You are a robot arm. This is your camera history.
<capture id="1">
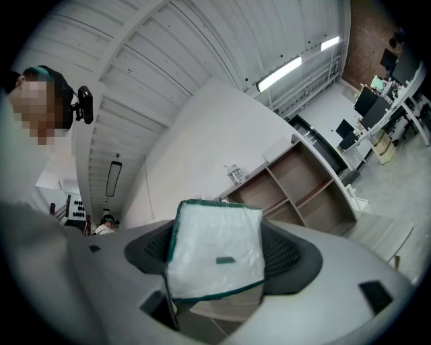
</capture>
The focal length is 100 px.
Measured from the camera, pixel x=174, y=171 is 124.1 centimetres away.
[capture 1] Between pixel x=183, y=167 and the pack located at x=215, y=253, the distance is 115.9 centimetres.
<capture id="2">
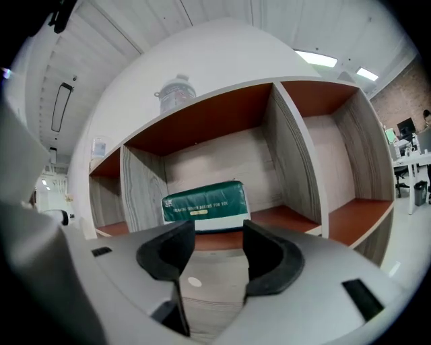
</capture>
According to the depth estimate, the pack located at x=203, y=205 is 15.9 centimetres from the camera.
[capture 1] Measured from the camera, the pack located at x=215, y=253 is 6.5 centimetres away.
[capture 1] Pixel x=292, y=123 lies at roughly 304.8 centimetres from the camera.
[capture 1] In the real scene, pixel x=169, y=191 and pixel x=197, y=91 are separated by 161.6 centimetres, point to point.
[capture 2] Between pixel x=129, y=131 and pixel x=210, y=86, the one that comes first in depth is pixel x=210, y=86.
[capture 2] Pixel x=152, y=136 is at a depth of 18.4 centimetres.
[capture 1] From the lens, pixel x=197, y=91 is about 139.9 centimetres away.
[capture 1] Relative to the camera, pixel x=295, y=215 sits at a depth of 49.7 centimetres.
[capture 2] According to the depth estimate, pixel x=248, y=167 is 23.8 centimetres from the camera.
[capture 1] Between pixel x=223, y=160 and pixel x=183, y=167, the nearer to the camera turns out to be pixel x=223, y=160.
